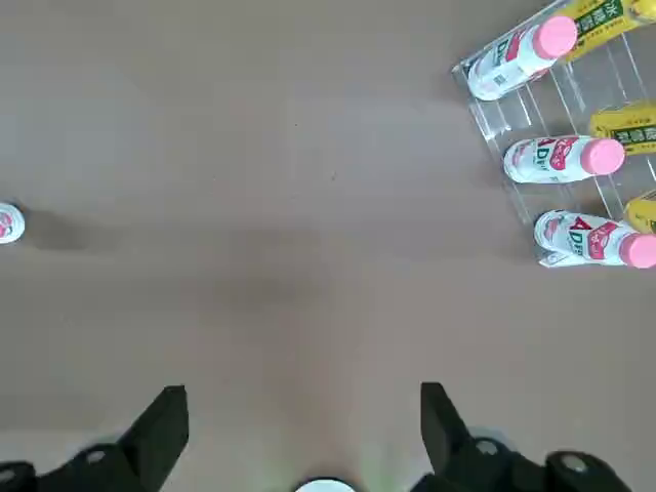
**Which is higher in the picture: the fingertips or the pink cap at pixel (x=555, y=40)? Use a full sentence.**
The pink cap at pixel (x=555, y=40) is higher in the picture.

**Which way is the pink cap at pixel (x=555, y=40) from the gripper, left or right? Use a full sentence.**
To center on the pink cap at pixel (x=555, y=40), the arm must translate right.

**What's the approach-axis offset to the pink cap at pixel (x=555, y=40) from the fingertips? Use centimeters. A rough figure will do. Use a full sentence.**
Only counting the approach direction, the pink cap at pixel (x=555, y=40) is forward of the fingertip plane by 28 cm.

